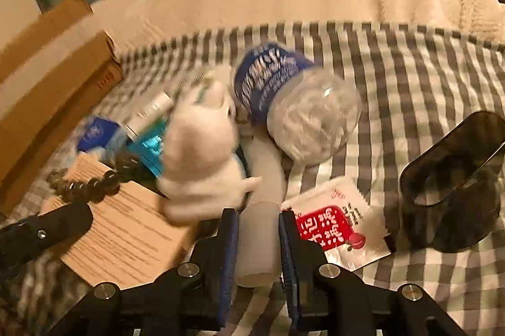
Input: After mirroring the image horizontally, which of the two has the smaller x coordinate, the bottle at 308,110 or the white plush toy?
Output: the bottle
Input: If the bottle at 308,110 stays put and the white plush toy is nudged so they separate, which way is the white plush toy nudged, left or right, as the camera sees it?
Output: left
